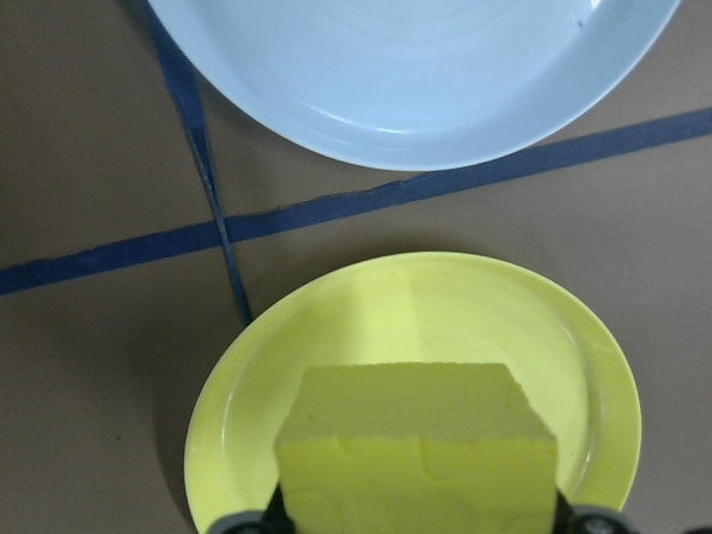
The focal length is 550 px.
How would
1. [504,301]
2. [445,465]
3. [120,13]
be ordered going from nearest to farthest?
1. [445,465]
2. [120,13]
3. [504,301]

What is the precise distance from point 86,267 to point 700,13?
0.294 meters

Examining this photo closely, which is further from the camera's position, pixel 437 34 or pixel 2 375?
pixel 2 375

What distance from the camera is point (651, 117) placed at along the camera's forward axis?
0.253 metres

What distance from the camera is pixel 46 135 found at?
0.228 meters

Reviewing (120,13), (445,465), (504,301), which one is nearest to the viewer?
(445,465)

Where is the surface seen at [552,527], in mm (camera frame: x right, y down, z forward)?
(42, 56, 117)

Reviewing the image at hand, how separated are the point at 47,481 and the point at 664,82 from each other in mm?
352

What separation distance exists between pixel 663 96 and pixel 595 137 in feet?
0.119

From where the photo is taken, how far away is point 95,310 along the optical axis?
9.90 inches

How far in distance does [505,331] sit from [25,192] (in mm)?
221

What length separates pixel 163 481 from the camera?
11.09 inches

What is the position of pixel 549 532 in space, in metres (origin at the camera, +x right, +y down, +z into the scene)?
(0.042, 0.057, 0.118)

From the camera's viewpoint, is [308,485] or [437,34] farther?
[437,34]

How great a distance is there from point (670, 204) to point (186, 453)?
0.258 metres

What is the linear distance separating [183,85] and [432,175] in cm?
11.1

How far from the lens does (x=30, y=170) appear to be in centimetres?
23.1

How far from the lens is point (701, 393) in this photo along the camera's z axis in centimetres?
29.9

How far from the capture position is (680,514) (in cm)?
32.0

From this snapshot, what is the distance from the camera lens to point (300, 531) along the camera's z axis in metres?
0.120

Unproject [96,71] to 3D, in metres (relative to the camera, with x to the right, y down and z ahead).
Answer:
(-0.103, -0.077, 0.222)

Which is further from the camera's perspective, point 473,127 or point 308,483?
point 473,127

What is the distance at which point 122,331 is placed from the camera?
255mm
